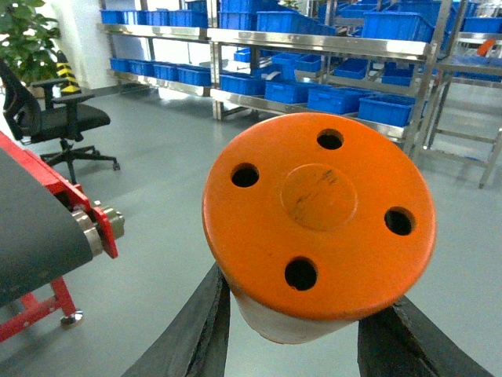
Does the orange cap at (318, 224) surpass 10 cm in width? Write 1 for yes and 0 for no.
0
